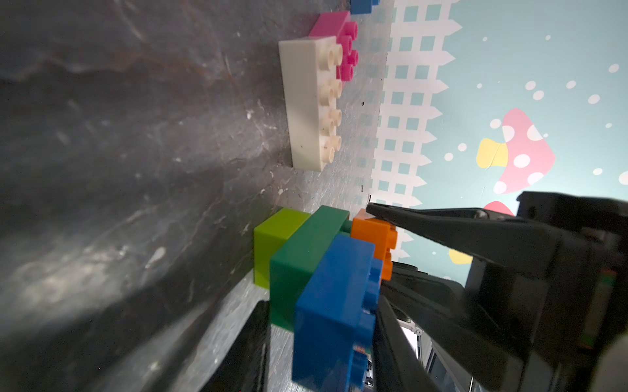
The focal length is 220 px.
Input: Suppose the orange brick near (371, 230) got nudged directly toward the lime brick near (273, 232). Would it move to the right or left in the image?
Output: left
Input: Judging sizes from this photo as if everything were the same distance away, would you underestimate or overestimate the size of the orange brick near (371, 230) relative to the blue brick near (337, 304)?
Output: underestimate
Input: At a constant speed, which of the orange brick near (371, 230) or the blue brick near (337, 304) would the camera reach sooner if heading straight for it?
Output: the blue brick
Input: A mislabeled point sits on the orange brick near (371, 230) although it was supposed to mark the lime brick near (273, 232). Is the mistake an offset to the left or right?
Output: right
